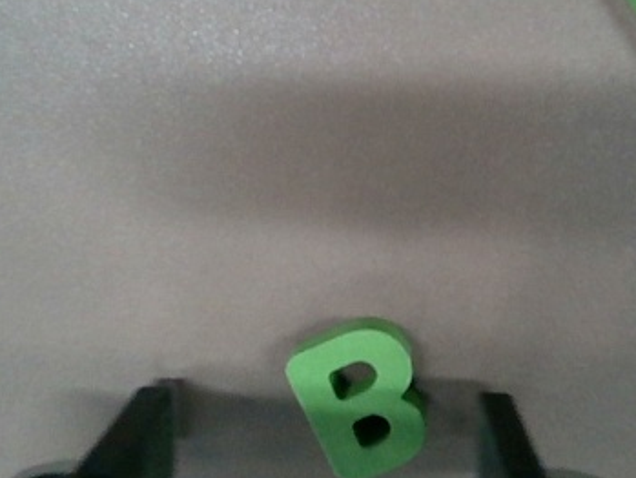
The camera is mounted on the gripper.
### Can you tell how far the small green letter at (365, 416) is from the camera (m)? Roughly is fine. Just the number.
0.15

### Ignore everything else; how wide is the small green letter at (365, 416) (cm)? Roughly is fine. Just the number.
2

